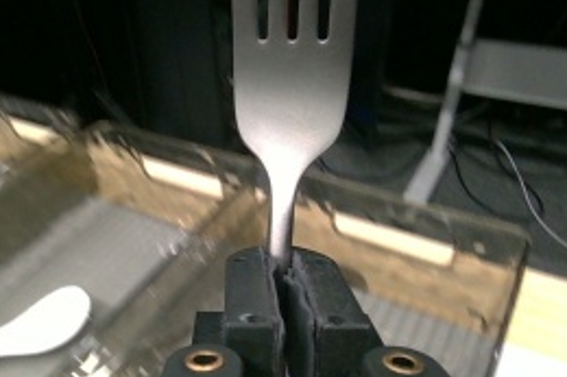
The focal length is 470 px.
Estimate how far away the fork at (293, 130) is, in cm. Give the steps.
True size ≈ 2.1 cm
Edges: (238, 130), (339, 130)
Apparent size = 339 - 238 = 101 px
Distance = focal length × true size / apparent size = 470 × 2.1 / 101 = 9.8 cm
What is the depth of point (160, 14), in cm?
95.7
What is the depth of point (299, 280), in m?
0.096
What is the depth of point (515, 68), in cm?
131.9
